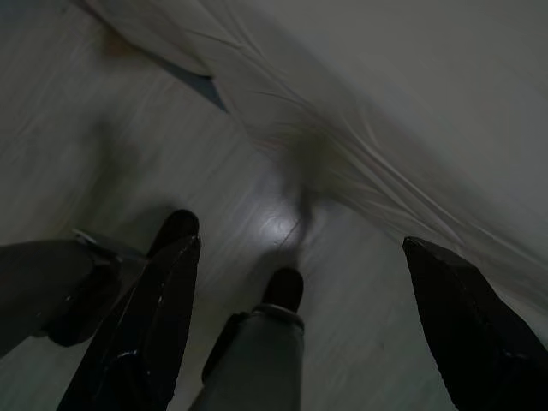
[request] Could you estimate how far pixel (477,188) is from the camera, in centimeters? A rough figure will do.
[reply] 24 cm
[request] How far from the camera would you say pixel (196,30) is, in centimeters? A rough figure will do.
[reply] 28 cm
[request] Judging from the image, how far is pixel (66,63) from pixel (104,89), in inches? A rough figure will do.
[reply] 4 in
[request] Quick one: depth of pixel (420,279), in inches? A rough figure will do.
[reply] 4 in
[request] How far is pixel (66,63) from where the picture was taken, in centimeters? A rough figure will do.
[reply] 68 cm
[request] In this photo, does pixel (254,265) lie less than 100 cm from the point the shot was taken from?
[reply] Yes
